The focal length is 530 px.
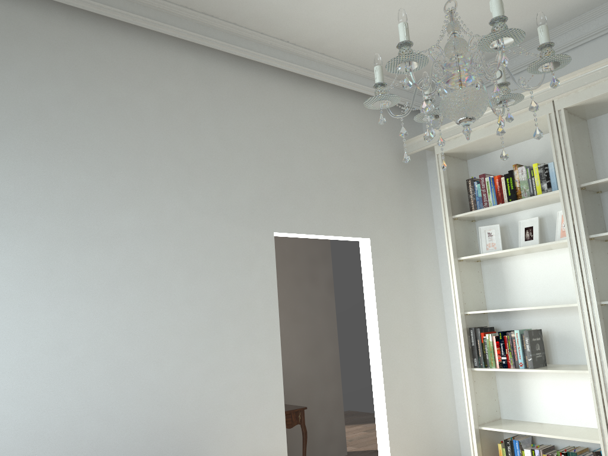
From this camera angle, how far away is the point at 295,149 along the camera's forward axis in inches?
148

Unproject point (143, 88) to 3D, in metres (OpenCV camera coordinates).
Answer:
(-0.95, -0.83, 3.12)

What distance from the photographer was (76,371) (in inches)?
103

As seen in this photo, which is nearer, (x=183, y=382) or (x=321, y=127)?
(x=183, y=382)

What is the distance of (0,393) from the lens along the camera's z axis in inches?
94.4

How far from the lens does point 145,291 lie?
290cm

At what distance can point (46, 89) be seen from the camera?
2.78 metres

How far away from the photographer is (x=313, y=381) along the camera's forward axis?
5.48 meters

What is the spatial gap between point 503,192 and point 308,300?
2490mm

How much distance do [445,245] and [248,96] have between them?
2.10 metres

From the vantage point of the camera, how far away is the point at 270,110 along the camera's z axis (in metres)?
3.70

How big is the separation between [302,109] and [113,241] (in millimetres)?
1736

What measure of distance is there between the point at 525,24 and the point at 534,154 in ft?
3.03

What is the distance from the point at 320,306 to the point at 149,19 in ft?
11.6

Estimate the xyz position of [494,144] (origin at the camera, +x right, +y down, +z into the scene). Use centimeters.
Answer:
(145, -64, 402)

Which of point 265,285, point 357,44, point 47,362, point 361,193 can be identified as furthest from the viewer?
point 361,193

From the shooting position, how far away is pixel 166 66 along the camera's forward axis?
3.25 meters

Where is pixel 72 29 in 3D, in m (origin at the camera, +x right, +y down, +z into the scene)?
(-1.28, -1.10, 2.93)

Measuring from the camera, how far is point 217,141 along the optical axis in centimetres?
338

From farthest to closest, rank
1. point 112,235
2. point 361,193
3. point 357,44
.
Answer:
1. point 361,193
2. point 357,44
3. point 112,235

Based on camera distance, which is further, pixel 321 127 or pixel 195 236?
pixel 321 127

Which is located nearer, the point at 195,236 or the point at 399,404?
the point at 195,236

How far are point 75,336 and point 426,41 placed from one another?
303 cm
